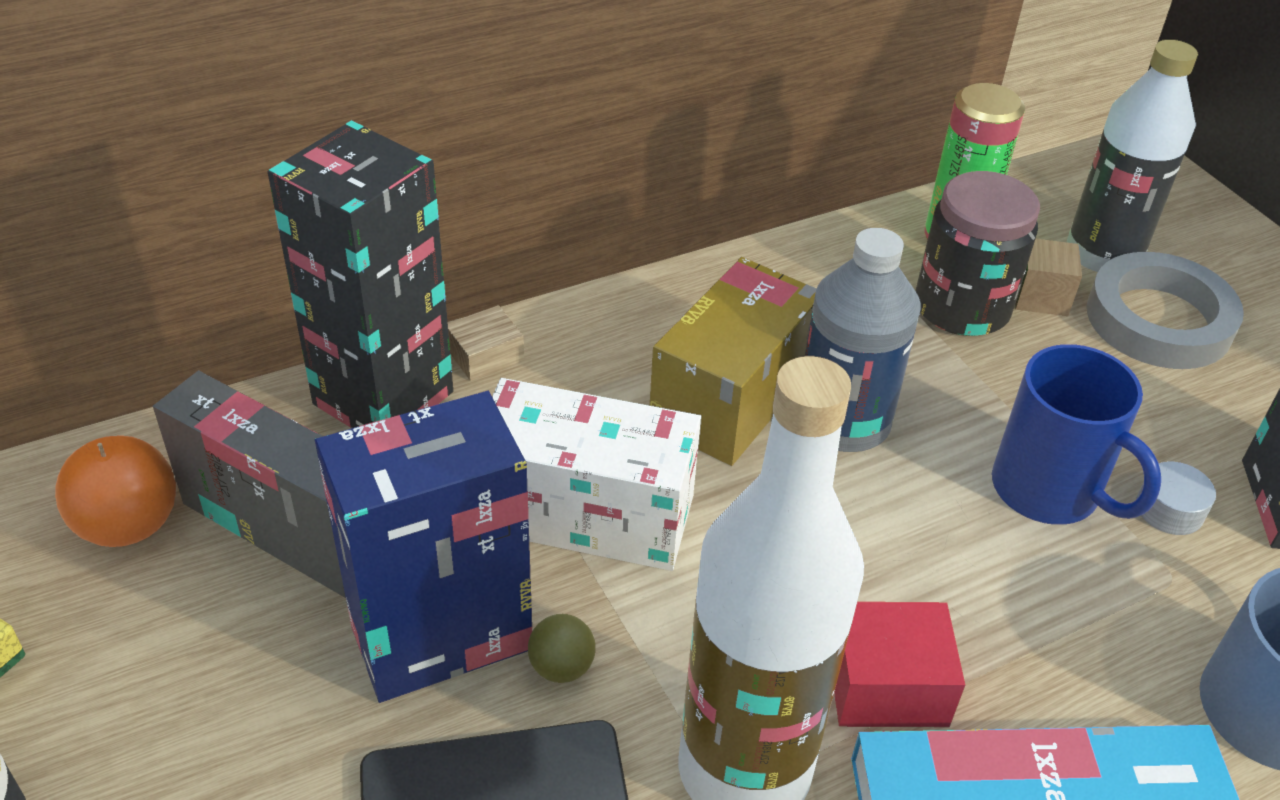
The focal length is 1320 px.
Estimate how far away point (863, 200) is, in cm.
145.4
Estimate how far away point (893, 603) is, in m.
0.778
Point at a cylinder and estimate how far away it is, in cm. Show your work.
Location: (1180, 499)
Opposite edges: (1169, 533), (1192, 467)
Span in pixels = sqrt((1192 - 1169)**2 + (533 - 467)**2) = 70 px
Actual span ~ 4.9 cm
Depth = focal length * actual span / span in pixels = 1320 * 4.9 / 70 = 92.4 cm
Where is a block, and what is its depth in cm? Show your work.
Location: (899, 667)
Opposite edges: (900, 602), (900, 726)
Span in pixels = 726 - 602 = 124 px
Actual span ~ 7.1 cm
Depth = focal length * actual span / span in pixels = 1320 * 7.1 / 124 = 75.6 cm
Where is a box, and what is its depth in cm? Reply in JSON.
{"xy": [250, 473], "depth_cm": 78.7}
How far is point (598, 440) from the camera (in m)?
0.816
